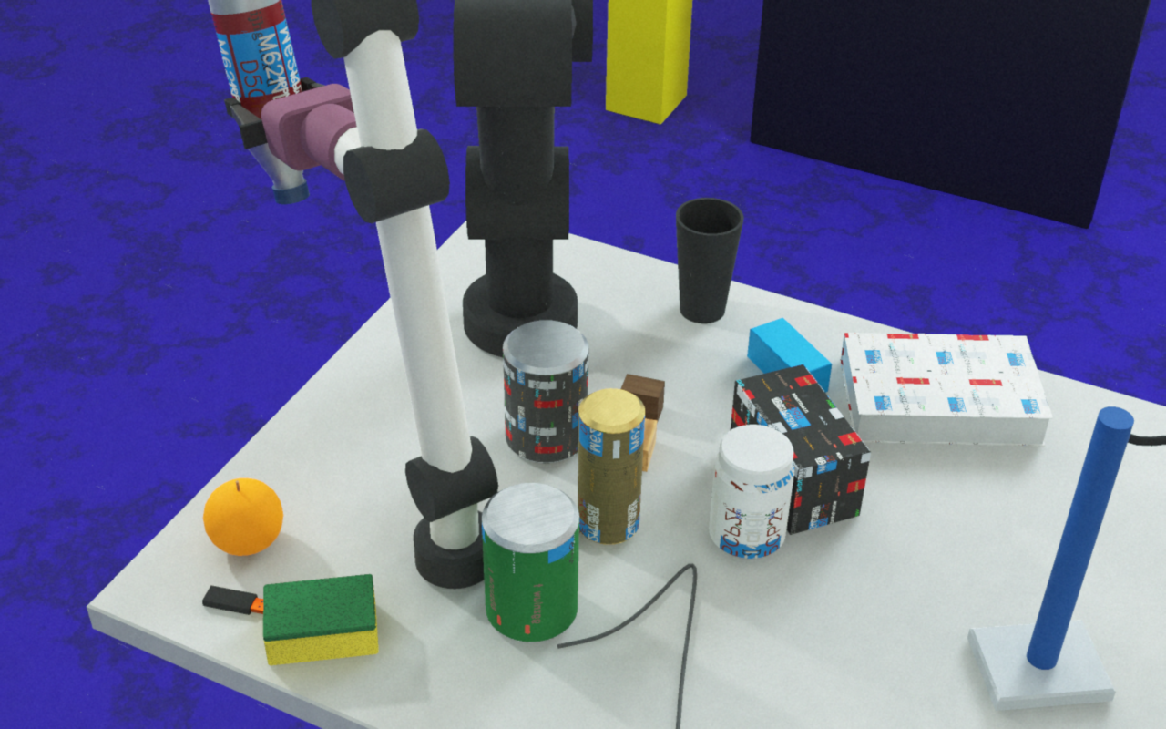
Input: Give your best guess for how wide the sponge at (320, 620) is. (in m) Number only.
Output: 0.08
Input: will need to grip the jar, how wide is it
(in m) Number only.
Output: 0.06
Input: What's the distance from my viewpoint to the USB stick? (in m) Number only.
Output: 1.23
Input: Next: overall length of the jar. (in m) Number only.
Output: 0.11
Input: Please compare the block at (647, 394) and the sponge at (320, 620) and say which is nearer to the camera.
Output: sponge
